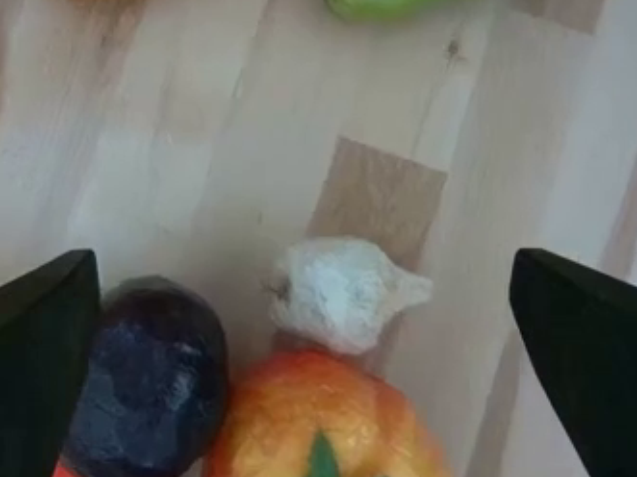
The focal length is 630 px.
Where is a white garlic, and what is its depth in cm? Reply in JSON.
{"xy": [343, 293], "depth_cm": 20.3}
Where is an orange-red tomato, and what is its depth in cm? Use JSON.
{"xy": [322, 447], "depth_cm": 18.1}
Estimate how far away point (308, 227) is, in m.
0.24
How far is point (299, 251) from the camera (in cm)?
21.6
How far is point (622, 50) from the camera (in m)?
0.26
